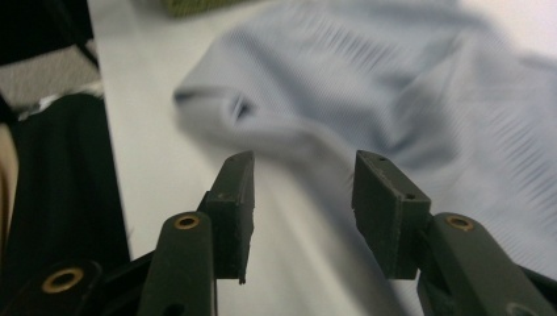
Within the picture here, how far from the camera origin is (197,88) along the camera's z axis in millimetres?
183

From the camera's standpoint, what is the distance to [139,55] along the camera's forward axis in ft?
0.836

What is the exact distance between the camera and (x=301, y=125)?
0.180 m

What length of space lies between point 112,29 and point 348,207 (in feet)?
0.909

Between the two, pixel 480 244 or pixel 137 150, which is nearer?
pixel 480 244

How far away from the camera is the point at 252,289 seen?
0.497 feet

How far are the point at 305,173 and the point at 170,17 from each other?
21.8cm

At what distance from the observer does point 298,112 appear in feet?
0.608

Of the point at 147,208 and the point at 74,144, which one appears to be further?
the point at 74,144

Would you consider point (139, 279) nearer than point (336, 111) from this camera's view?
Yes

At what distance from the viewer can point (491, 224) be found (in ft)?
0.476

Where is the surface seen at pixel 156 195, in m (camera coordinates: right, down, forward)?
(-0.077, 0.024, 0.183)

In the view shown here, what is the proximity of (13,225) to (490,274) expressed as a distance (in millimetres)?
308

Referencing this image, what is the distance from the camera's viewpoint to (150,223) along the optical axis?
17.3 cm

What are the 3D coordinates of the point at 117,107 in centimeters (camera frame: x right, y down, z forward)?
(-12.6, -3.9, 22.4)

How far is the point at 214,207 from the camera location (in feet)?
0.240

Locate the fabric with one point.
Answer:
[394, 84]

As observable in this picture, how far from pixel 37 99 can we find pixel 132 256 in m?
1.368
